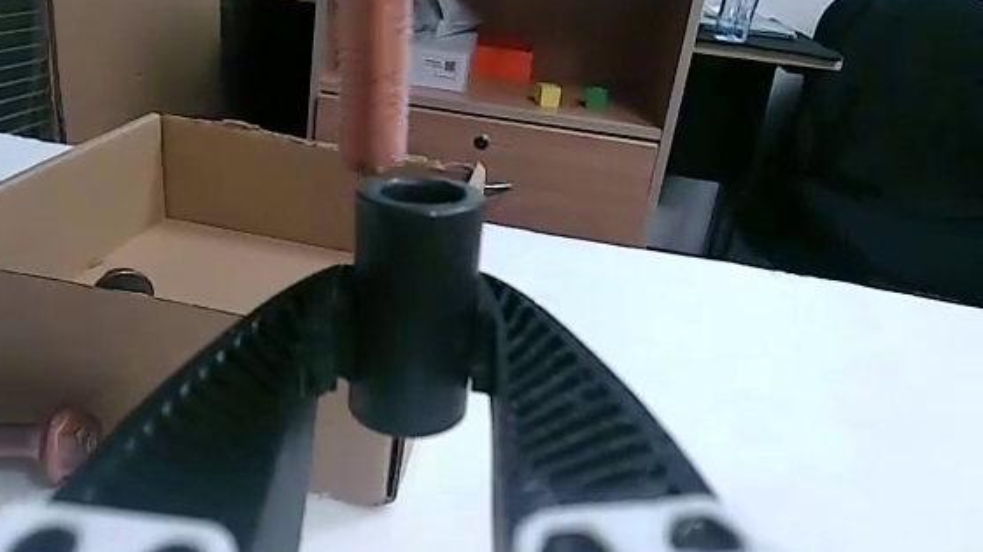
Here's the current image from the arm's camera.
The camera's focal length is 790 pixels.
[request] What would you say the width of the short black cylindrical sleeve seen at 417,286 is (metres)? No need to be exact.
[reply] Approximately 0.02 m.
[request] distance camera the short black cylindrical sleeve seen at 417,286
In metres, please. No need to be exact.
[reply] Approximately 0.12 m.
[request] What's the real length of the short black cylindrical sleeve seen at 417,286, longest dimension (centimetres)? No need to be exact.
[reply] Approximately 4 cm.
